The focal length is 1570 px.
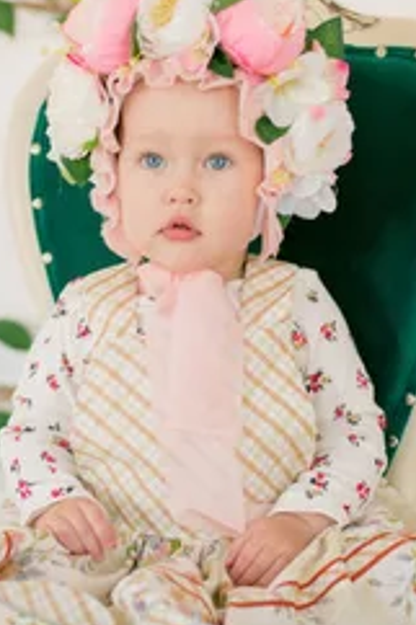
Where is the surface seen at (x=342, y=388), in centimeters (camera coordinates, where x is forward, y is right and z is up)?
(161, 14, -8)

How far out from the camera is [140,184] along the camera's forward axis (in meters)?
1.60

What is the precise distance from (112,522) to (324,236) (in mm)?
404

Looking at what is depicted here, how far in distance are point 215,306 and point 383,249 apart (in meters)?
0.21

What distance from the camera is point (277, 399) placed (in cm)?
160

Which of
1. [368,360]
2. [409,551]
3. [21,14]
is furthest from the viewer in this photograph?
[21,14]

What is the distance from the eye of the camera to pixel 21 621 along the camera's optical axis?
1271 mm

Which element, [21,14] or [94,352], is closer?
[94,352]

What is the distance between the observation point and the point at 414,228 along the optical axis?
167 cm

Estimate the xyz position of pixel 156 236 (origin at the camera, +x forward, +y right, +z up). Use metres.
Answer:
(1.62, -0.05, 0.08)

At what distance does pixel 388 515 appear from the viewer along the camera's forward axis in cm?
156

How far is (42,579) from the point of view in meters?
1.36

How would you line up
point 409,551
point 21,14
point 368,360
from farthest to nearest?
1. point 21,14
2. point 368,360
3. point 409,551

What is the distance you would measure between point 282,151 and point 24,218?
336 mm

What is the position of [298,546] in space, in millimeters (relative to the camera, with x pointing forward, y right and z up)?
(1474, 83, -215)

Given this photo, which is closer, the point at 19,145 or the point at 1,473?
the point at 19,145

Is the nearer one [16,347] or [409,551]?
[409,551]

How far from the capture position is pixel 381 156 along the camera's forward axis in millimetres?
1704

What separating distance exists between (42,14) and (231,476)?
3.38ft

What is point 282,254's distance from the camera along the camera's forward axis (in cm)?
176

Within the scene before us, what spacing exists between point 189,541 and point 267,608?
17cm

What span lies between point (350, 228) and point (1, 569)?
1.80 ft

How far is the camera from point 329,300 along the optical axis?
166 centimetres
